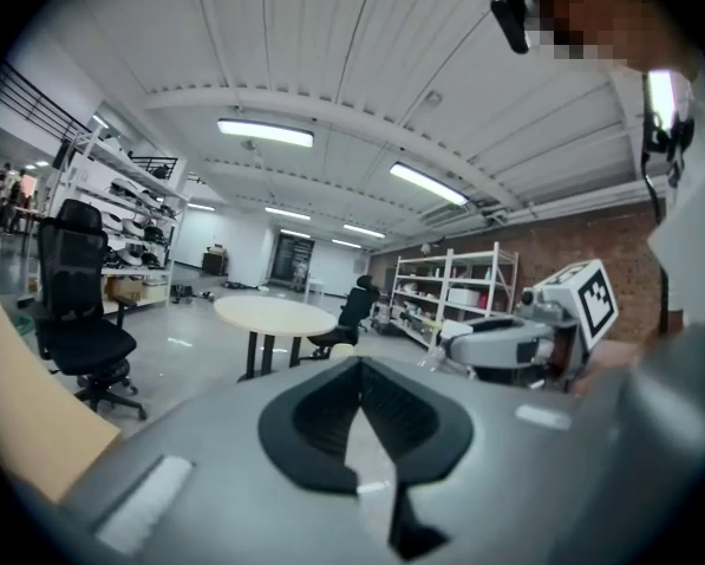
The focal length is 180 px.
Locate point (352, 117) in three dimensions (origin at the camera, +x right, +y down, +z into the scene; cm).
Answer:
(-0.3, -161.2, 133.5)

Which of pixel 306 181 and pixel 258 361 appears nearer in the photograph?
pixel 258 361

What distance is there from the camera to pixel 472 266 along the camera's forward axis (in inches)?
116.85

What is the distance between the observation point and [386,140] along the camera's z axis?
1505 mm

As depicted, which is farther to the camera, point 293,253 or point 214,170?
point 293,253

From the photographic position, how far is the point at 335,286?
550.0cm

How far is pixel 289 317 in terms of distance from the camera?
49.05 inches

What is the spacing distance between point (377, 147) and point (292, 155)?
1.353m

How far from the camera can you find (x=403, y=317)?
4429 millimetres

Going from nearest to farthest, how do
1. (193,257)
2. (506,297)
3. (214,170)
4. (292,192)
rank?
(506,297) < (214,170) < (292,192) < (193,257)

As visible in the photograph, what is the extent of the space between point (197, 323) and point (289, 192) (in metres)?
3.217

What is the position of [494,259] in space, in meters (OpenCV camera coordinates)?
(1.887, -0.282, 1.981)

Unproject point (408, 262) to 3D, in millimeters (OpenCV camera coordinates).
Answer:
(1375, -477, 4258)

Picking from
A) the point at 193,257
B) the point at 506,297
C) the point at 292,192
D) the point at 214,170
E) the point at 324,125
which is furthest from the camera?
the point at 193,257

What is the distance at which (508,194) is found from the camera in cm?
191.8

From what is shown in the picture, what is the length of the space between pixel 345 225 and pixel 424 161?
9.235ft

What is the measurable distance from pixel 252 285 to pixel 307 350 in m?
3.469

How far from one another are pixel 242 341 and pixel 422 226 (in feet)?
14.823

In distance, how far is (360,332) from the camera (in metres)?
3.611

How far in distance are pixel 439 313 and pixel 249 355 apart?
9.423 ft

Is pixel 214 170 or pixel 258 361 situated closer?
pixel 258 361

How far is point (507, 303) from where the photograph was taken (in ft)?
7.137

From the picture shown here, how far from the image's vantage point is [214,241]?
14.271 feet
